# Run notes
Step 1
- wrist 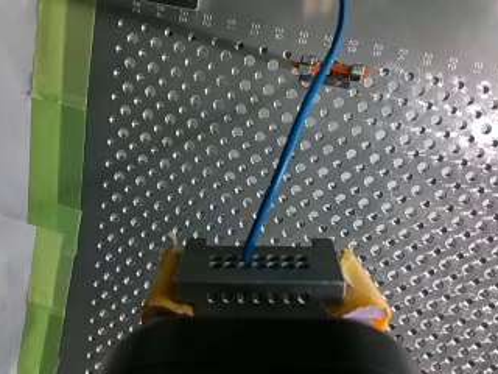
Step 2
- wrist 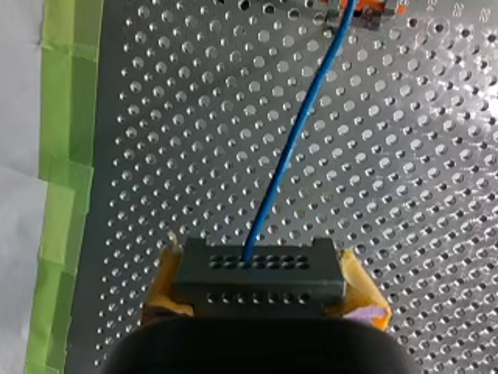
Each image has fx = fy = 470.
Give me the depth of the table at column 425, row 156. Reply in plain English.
From where the picture was taken, the table at column 425, row 156 is about 39.1 cm away.

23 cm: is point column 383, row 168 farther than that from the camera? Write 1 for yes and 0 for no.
1

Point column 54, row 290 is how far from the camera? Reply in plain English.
In this image, the depth of point column 54, row 290 is roughly 47.3 cm.

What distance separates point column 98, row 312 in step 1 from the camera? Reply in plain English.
Looking through the camera, point column 98, row 312 in step 1 is about 46.1 cm away.

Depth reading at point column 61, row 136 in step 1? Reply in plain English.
The camera's distance to point column 61, row 136 in step 1 comes out to 42.5 cm.

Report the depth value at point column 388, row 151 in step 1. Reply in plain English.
Point column 388, row 151 in step 1 sits 39.8 cm from the camera.

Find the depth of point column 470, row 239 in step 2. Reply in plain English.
Along the camera's viewing axis, point column 470, row 239 in step 2 is 40.2 cm out.

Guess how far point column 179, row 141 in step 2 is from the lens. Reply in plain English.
Point column 179, row 141 in step 2 appears at a camera distance of 41.3 cm.

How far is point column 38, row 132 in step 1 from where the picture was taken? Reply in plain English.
The distance between the lens and point column 38, row 132 in step 1 is 42.7 cm.

